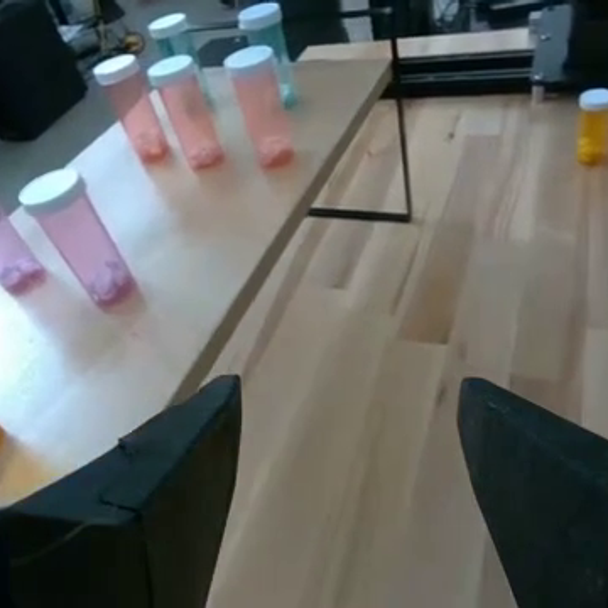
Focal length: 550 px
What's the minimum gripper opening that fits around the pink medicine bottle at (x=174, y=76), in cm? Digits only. 2.5
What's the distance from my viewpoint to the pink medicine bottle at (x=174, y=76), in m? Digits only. 0.300
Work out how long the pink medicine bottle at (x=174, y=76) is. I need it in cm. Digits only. 6.4
